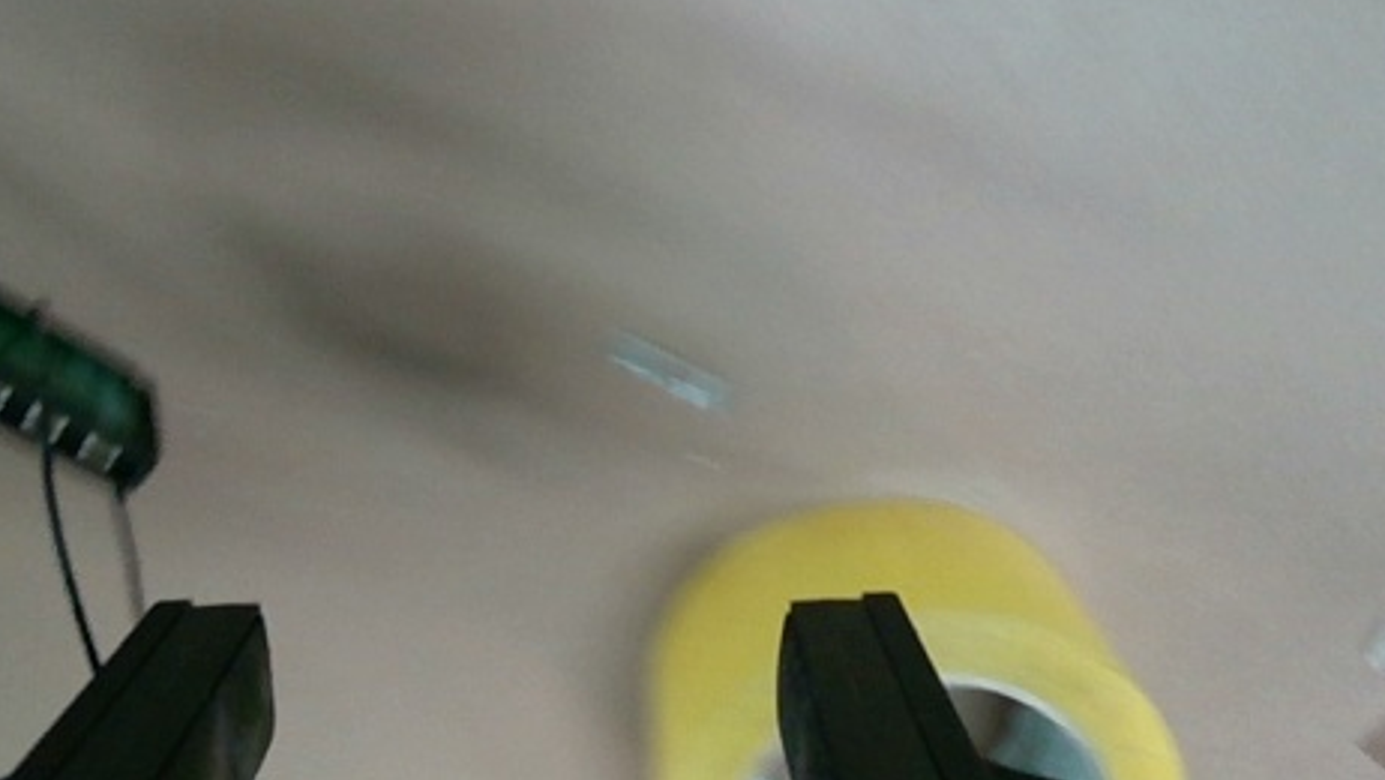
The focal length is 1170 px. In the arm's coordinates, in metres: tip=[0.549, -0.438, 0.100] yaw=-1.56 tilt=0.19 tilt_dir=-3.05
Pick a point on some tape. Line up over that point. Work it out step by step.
Tape: pixel (1005, 631)
Going straight down, the gripper lands at: (547, 363)
Error right in the picture ≈ 0.094 m
Error up in the picture ≈ -0.043 m
Picture right, in the arm's axes = (cos(yaw), sin(yaw)) = (cos(-1.56), sin(-1.56)) = (0.011, -1.000)
Picture up, in the arm's axes = (-sin(yaw), cos(yaw)) = (1.000, 0.011)
Move = error right × picture right + error up × picture up = 0.094 × (0.011, -1.000) + (-0.043) × (1.000, 0.011) = (-0.042, -0.094) m
Target = tip + move = (0.549, -0.438) + (-0.042, -0.094) = (0.507, -0.532) m
Distance to move = √((-0.042)² + (-0.094)²) = 0.103 m
Already lined up (within 0.02 m)? 0.103 ≥ 0.02, so no
